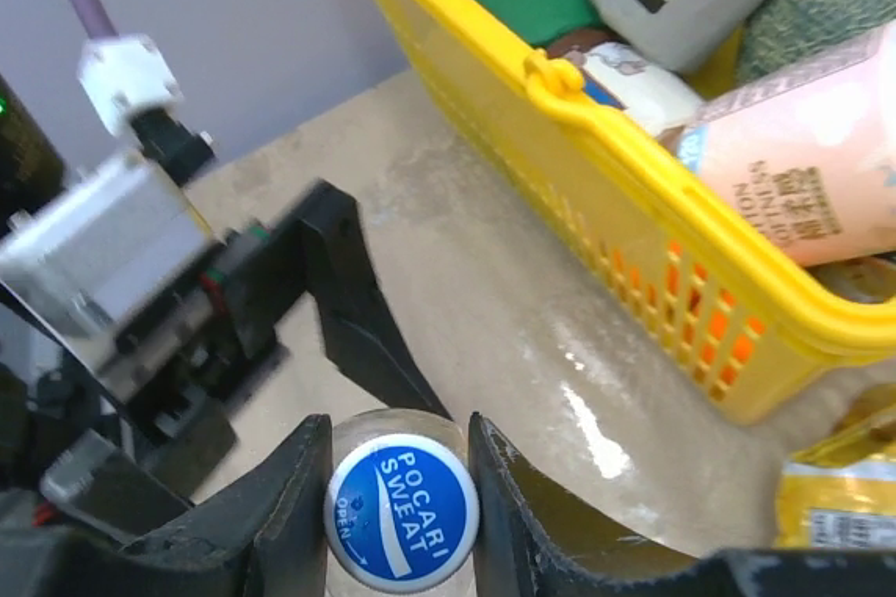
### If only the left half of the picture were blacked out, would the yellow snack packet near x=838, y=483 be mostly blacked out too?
no

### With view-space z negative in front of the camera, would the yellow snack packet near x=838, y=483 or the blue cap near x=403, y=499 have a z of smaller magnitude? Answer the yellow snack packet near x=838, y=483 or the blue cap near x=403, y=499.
the blue cap

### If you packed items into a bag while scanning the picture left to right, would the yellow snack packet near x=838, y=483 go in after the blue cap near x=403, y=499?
yes

